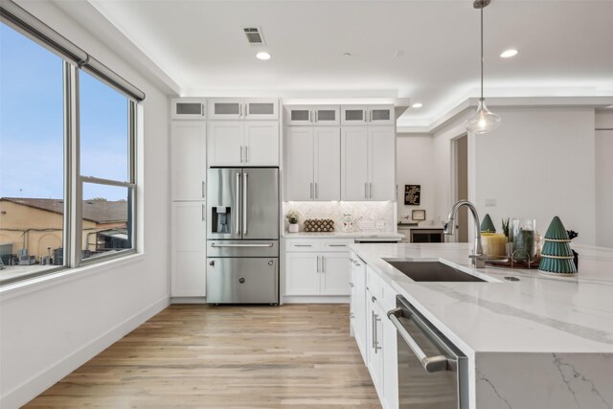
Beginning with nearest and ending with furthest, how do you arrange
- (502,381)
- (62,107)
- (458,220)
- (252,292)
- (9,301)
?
(502,381) < (9,301) < (62,107) < (252,292) < (458,220)

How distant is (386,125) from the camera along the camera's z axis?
442cm

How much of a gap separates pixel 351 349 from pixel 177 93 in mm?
3646

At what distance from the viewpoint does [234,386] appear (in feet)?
7.30

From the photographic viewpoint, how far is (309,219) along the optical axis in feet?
15.4

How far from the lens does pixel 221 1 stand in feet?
8.55

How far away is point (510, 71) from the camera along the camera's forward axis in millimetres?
3996

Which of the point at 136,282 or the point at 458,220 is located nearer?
the point at 136,282

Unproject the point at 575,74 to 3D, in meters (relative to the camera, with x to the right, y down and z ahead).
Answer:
(3.51, -1.70, 4.11)

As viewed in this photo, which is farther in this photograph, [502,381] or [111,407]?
[111,407]

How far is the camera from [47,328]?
2.18 metres

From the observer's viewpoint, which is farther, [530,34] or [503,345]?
[530,34]

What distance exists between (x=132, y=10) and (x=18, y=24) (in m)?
1.03

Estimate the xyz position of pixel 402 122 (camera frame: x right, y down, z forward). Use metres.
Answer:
(1.95, -1.67, 6.36)

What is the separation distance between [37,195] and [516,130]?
560 cm

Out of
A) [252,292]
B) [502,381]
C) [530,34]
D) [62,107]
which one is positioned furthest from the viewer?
[252,292]

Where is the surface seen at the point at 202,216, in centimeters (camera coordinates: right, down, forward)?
(-137, 16, 412)

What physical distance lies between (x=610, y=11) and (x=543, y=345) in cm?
354

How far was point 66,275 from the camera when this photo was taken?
2303 millimetres

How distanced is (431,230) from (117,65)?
5303mm

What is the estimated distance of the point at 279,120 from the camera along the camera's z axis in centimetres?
420

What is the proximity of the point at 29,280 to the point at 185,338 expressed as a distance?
55.2 inches

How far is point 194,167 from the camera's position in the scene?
4.15 meters
